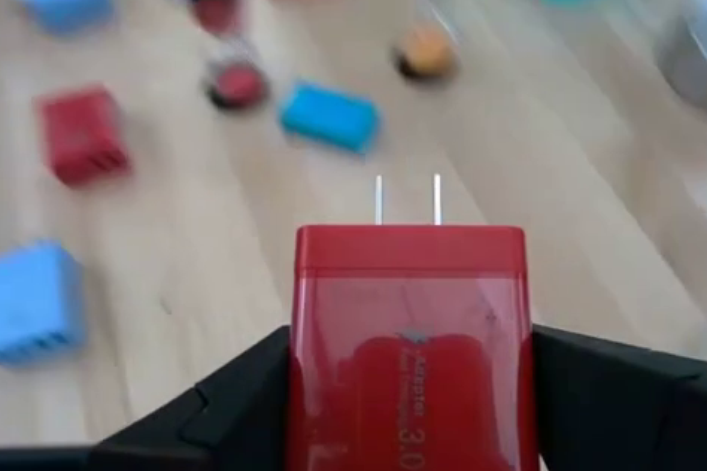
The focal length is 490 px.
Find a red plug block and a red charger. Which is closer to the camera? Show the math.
Red plug block: at (82, 112), depth ≈ 31.8 cm
Red charger: at (413, 431), depth ≈ 8.5 cm
Depths: 8.5 < 31.8
Answer: red charger
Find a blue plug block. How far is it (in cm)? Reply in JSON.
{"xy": [64, 21], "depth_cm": 38.5}
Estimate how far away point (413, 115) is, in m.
0.36
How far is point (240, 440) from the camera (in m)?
0.07
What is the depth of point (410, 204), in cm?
32.3
